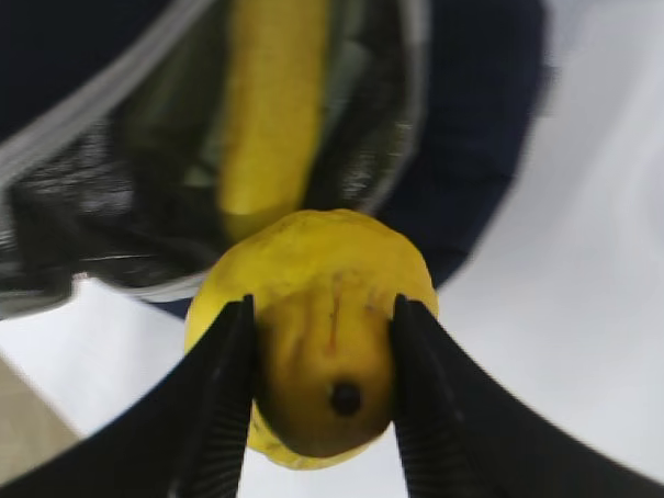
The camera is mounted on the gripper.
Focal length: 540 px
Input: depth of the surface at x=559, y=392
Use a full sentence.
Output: Looking through the camera, the surface at x=559, y=392 is about 10.5 inches away.
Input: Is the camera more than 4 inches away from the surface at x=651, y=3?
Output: Yes
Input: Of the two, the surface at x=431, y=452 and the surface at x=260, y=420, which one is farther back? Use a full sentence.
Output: Of the surface at x=431, y=452 and the surface at x=260, y=420, the camera is farther from the surface at x=260, y=420.
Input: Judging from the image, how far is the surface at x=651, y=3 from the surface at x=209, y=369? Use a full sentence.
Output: Going straight from the surface at x=651, y=3 to the surface at x=209, y=369 covers 10.2 inches.
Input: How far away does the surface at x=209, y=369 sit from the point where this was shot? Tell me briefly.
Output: The surface at x=209, y=369 sits 3.5 inches from the camera.
